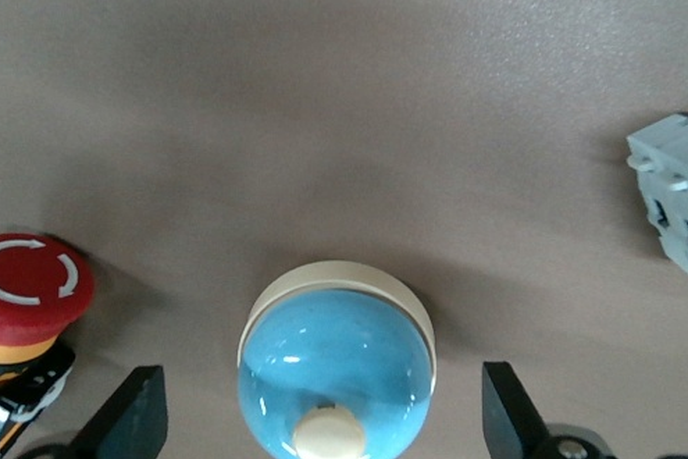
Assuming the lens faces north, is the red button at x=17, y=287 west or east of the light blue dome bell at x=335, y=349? West
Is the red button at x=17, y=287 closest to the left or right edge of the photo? Left
